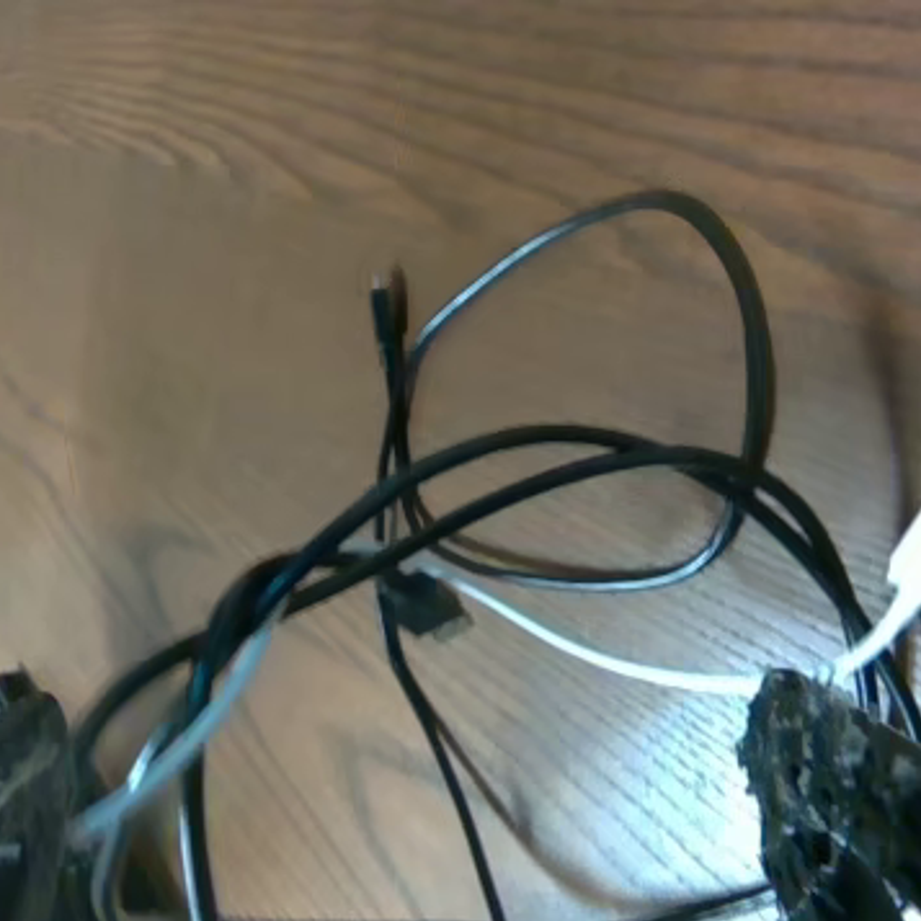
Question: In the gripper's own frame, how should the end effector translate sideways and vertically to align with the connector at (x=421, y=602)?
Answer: right by 1.2 centimetres and down by 10.9 centimetres

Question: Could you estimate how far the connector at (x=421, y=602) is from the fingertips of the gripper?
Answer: ~22.2 centimetres

